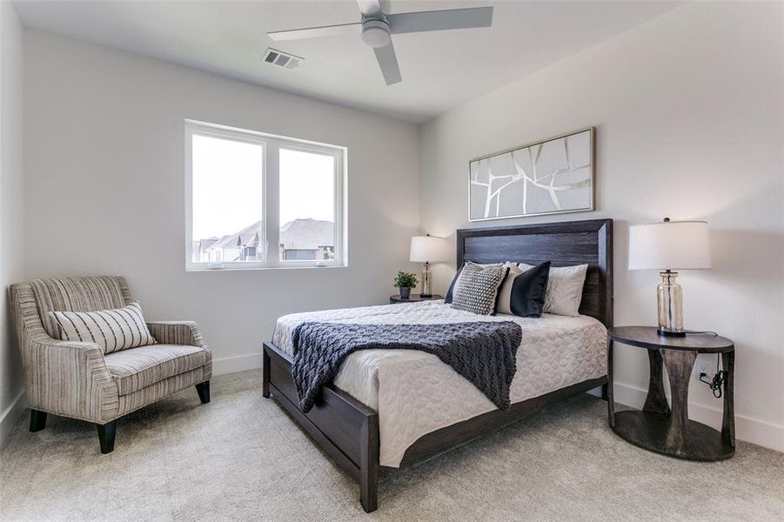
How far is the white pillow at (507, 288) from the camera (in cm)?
291.6
